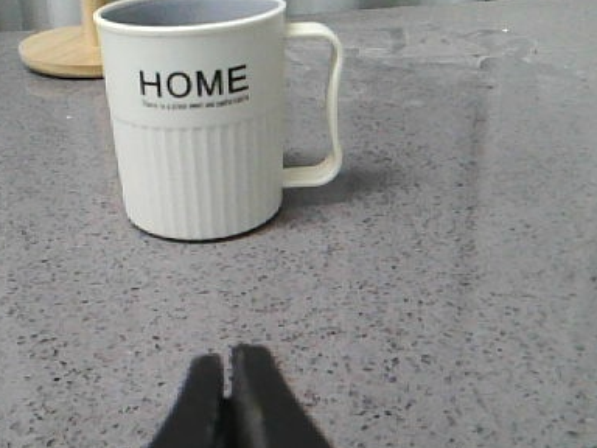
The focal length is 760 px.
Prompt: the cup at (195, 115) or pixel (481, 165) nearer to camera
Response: the cup at (195, 115)

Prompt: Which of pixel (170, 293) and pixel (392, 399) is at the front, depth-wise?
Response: pixel (392, 399)

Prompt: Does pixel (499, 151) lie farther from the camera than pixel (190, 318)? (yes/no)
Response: yes

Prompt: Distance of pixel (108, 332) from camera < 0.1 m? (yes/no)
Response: no

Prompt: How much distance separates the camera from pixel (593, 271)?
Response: 0.32 m

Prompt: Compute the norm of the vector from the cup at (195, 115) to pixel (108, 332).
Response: 0.09 m

